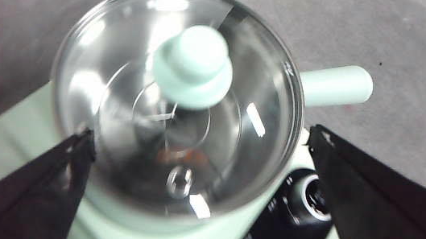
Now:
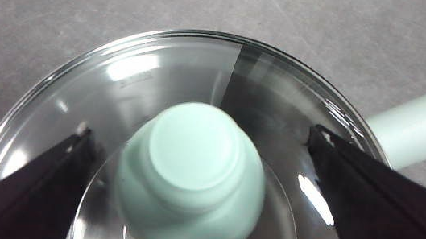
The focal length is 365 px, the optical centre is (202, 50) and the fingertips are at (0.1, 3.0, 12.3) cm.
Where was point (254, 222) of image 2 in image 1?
[222, 97]
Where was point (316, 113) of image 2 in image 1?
[269, 60]
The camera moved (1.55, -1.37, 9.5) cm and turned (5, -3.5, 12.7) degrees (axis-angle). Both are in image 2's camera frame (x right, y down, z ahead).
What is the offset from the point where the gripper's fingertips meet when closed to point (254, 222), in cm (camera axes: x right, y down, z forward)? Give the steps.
In image 1: (222, 97)
Lens distortion: small
Corrected for the turn = (222, 97) rotated by (-5, 3.5, -12.7) degrees = (258, 122)
Disparity in y = 122 − 222 = -100 px
Pixels from centre = 122 − 50 = 72 px
Depth = (focal length × move down − pixels from centre × move ahead) / disparity = (365 × (-1.37) − 72 × 9.5) / (-100) = (-500.05 − 684) / (-100) = -1184.05 / (-100) = 11.8 cm
Right of the camera = (x − centre x) × depth / focal length = (254 − 202) × 11.8 / 365 = 1.7 cm
Down from the camera = (y − centre y) × depth / focal length = (222 − 50) × 11.8 / 365 = 5.6 cm
From the fingertips = (right, down, depth) − fingertips = (1.7, 5.6, 11.8) − (0.1, 3.0, 12.3) = (1.6, 2.6, -0.5) cm
If I closed now, would that point be between the fingertips? no
